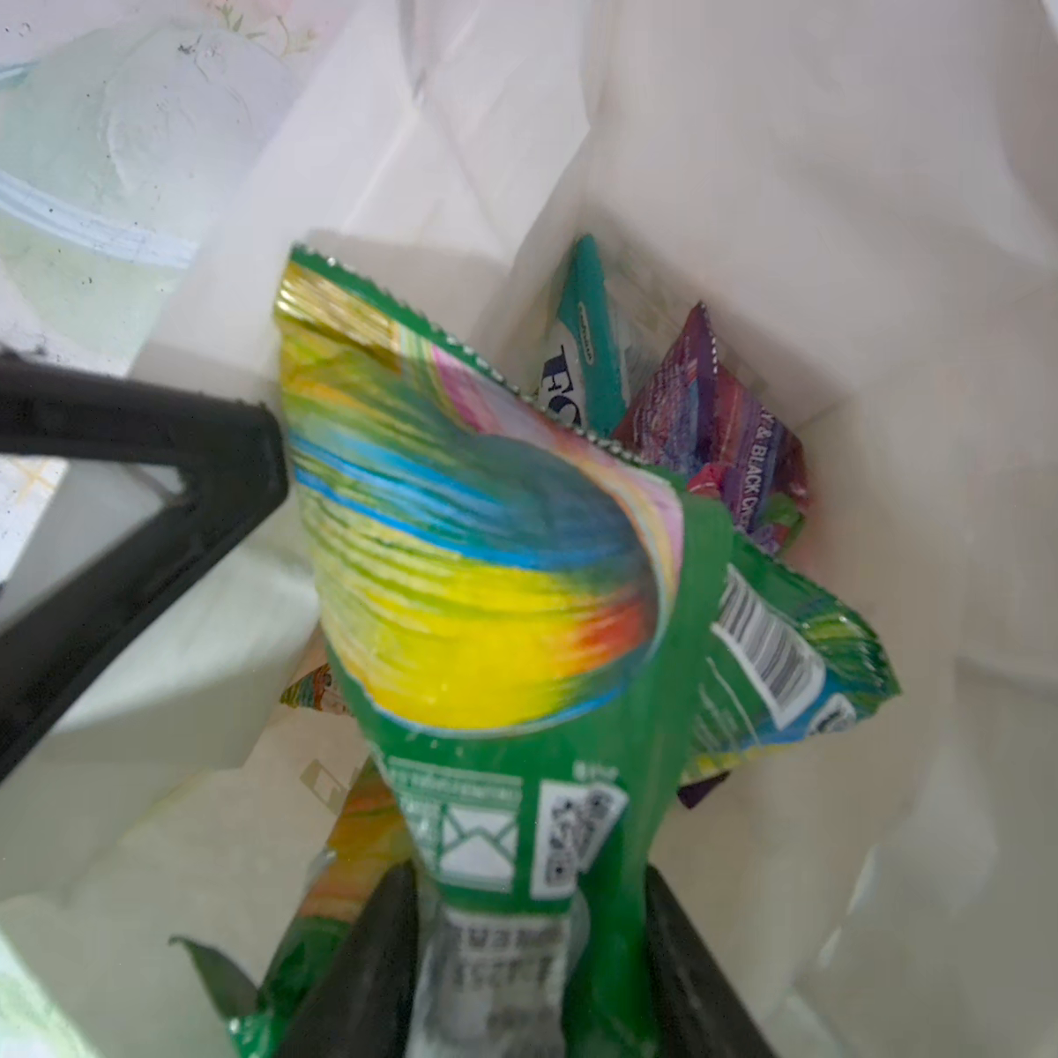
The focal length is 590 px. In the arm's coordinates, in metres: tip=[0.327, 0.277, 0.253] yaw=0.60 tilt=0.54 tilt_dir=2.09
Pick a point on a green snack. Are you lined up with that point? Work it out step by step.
Green snack: pixel (514, 642)
Where the gripper would land: (511, 899)
Error right in the image ≈ -0.001 m
Error up in the image ≈ 0.039 m
Image right, in the arm's axes = (cos(yaw), sin(yaw)) = (cos(0.60), sin(0.60)) = (0.825, 0.565)
Image up, in the arm's axes = (-sin(yaw), cos(yaw)) = (-0.565, 0.825)
Move = error right × image right + error up × image up = -0.001 × (0.825, 0.565) + 0.039 × (-0.565, 0.825) = (-0.023, 0.032) m
Goal = tip + move = (0.327, 0.277) + (-0.023, 0.032) = (0.304, 0.309) m
Distance to move = √((-0.023)² + 0.032²) = 0.039 m
Lined up (within 0.02 m)? 0.039 ≥ 0.02, so no
